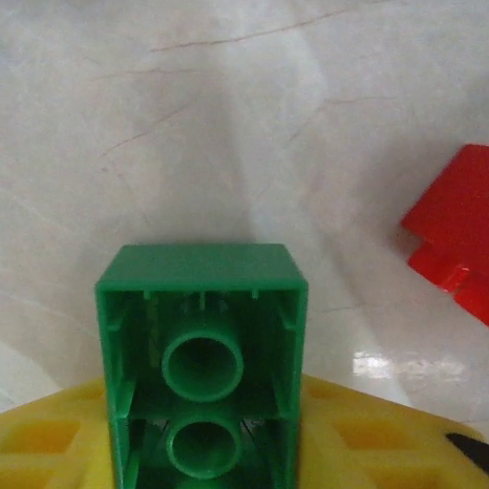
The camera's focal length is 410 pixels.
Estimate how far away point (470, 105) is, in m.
0.07
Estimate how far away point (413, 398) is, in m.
0.09
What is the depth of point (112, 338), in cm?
6.4
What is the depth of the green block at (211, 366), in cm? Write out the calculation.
Actual size ≈ 3.0 cm
Edges: (104, 366), (300, 366)
Apparent size = 300 - 104 = 196 px
Depth = focal length · actual size / apparent size = 410 · 3.0 / 196 = 6.3 cm
